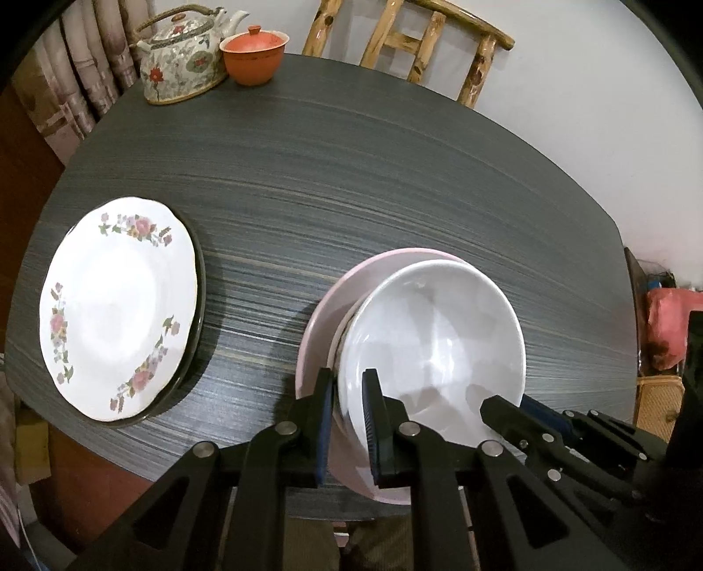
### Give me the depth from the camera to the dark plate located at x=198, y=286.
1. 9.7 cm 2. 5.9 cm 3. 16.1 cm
3.

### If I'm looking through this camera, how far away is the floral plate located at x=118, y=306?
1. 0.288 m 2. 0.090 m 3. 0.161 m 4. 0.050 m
3.

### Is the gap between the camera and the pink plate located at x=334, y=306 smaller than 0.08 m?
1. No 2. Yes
1.

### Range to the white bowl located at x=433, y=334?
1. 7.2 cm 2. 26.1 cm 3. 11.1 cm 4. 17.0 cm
4.

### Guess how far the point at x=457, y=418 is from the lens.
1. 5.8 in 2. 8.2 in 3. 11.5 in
1.

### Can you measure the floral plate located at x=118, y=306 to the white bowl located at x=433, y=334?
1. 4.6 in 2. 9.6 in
2.

